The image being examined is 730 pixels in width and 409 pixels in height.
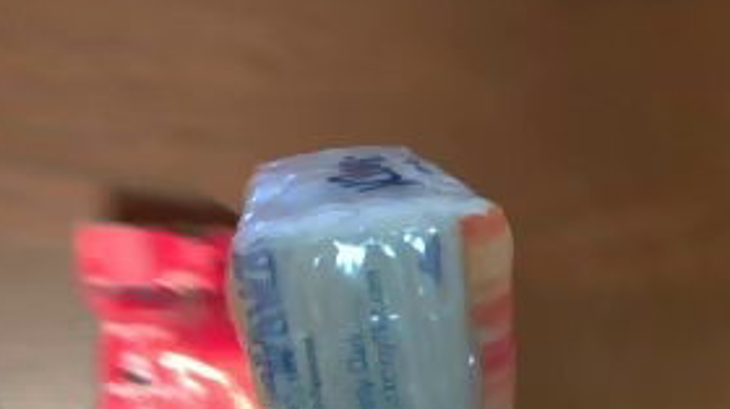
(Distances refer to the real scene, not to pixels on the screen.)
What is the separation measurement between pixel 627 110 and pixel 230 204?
0.192m

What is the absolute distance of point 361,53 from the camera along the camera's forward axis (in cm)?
38.7

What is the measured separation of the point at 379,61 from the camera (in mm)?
388

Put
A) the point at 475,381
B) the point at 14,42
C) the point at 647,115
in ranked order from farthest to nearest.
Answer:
the point at 647,115, the point at 14,42, the point at 475,381

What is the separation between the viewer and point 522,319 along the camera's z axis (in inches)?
15.79

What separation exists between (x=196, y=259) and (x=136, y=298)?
0.102 ft

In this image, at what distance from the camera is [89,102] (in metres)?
0.375

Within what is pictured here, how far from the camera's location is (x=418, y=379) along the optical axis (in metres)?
0.073

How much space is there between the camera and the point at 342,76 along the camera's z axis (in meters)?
0.386

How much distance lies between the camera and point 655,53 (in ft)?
1.318

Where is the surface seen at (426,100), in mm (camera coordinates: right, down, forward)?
(29, -48, 391)

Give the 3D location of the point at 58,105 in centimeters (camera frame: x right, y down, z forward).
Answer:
(-13.3, -4.3, 37.4)

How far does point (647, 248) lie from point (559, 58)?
4.00 inches

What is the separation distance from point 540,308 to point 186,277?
16.6 cm

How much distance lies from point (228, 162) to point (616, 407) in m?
0.221

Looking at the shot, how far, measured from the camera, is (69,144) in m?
0.375

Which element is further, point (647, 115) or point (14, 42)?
point (647, 115)

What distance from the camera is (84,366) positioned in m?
0.380

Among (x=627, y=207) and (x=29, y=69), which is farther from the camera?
(x=627, y=207)

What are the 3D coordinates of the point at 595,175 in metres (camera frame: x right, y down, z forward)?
(0.110, -0.014, 0.401)

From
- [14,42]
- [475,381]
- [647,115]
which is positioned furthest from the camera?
[647,115]

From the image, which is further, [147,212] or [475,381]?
[147,212]
